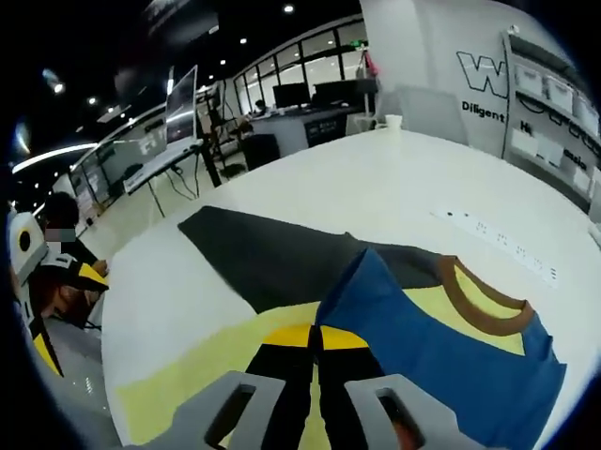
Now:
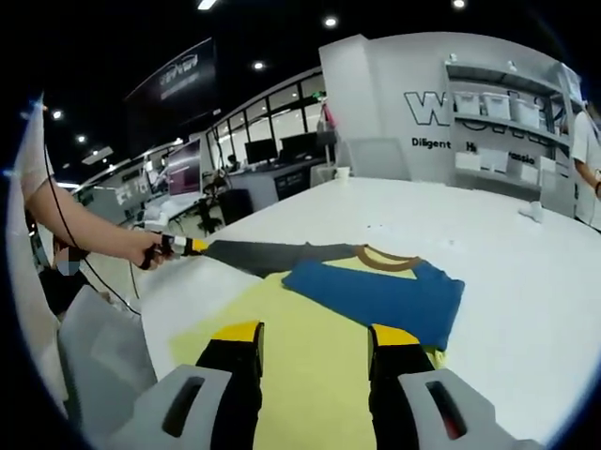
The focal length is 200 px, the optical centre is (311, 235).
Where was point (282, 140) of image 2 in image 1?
[315, 86]
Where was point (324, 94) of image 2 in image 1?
[365, 43]
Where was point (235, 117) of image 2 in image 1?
[264, 63]
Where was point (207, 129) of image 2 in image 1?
[234, 76]
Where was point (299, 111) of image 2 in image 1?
[335, 58]
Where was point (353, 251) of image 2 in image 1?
[435, 271]
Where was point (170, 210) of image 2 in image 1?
[157, 164]
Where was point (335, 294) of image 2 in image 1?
hidden
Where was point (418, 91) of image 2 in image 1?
[473, 53]
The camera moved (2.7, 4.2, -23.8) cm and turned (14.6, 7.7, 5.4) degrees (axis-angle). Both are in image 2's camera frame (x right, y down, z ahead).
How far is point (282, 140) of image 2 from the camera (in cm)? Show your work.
Match in image 1: (315, 86)
Lens distortion: too large to triangulate
Depth ~ 362.0 cm
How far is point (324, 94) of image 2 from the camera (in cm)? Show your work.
Match in image 1: (365, 43)
Lens distortion: too large to triangulate
Depth ~ 298.3 cm
